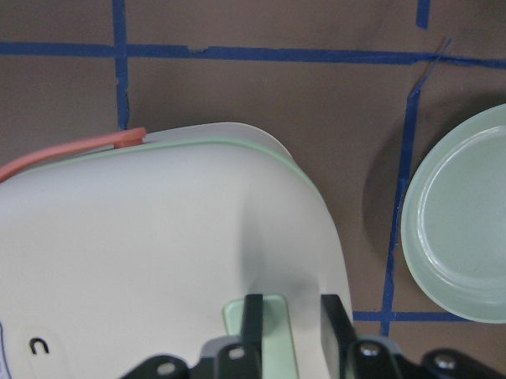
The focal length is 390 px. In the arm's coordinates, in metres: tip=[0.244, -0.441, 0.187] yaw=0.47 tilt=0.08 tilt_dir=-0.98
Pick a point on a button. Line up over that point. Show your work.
Button: pixel (278, 335)
Going straight down, the gripper lands at: (290, 309)
Offset right in the picture ≈ -0.005 m
Offset up in the picture ≈ -0.011 m
Picture right, in the arm's axes = (cos(yaw), sin(yaw)) = (cos(0.47), sin(0.47)) = (0.892, 0.453)
Picture up, in the arm's axes = (-sin(yaw), cos(yaw)) = (-0.453, 0.892)
Move = offset right * picture right + offset up * picture up = -0.005 * (0.892, 0.453) + (-0.011) * (-0.453, 0.892) = (0.001, -0.012) m
New position = tip + move = (0.244, -0.441) + (0.001, -0.012) = (0.245, -0.453) m
Length of the move = sqrt(0.001^2 + (-0.012)^2) = 0.012 m
Already lined up (within 0.02 m)? 0.012 < 0.02, so yes
